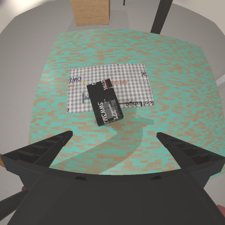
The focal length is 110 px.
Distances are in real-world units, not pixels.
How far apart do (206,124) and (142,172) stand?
1.291 ft

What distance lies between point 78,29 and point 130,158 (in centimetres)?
227.6

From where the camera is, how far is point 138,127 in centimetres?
42.6

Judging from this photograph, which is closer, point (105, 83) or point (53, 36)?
point (105, 83)

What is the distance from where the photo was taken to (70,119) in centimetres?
43.1

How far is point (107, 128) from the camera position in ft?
1.392

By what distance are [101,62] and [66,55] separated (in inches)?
7.91

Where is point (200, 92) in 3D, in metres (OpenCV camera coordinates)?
(0.469, -0.107, 0.473)

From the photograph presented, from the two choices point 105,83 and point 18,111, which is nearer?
point 105,83

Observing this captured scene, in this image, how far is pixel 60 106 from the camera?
44.4 centimetres

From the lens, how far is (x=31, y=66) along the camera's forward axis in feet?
4.830

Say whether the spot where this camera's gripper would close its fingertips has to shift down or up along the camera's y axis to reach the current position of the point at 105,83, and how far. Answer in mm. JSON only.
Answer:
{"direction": "up", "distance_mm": 133}

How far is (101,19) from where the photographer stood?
159.0 cm

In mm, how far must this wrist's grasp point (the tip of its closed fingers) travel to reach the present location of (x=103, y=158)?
310

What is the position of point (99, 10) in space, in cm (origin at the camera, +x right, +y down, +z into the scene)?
(-22.7, -176.7, 138.5)

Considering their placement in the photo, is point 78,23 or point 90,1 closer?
point 90,1

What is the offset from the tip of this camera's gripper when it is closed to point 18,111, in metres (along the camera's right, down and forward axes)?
(-1.384, -0.035, 1.144)

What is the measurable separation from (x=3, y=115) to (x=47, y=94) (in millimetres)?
1675

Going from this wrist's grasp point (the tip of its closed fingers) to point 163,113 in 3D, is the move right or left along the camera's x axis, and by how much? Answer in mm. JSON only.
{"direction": "right", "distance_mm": 209}

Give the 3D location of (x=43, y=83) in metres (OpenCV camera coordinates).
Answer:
(-0.336, -0.138, 0.473)

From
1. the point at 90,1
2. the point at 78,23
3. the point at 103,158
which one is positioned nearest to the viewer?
the point at 103,158

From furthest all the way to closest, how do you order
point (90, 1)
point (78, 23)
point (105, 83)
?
point (78, 23)
point (90, 1)
point (105, 83)

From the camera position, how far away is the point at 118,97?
455mm

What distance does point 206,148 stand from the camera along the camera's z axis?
1.305 ft

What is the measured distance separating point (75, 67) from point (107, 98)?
0.809ft

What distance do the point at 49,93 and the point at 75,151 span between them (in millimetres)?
281

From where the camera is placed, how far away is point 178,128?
16.72 inches
